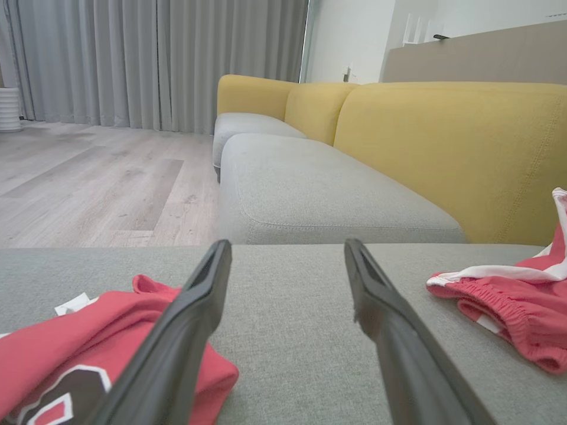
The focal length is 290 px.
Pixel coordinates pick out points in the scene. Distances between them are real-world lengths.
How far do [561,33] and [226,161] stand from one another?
113.2 cm

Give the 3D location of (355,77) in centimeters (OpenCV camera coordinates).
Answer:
(50.6, -94.1, 203.9)

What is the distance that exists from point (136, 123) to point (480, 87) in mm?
3313

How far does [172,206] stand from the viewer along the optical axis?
1.378 m

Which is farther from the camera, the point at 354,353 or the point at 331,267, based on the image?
the point at 331,267

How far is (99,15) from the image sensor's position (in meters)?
2.791

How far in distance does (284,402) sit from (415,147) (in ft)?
3.103

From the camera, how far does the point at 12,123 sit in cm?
235.4

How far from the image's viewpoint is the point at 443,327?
25.9 centimetres

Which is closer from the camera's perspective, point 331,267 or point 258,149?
point 331,267

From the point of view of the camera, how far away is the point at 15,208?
1180 millimetres

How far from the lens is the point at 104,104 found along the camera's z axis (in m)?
3.077

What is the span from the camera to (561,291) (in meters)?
0.294

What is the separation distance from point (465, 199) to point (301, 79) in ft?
9.889

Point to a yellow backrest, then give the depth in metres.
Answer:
[475,148], 0.727 metres

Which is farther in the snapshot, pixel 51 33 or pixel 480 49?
pixel 51 33

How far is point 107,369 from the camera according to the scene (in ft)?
0.442

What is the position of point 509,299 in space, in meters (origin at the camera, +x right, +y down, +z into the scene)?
(0.197, 0.076, 0.241)
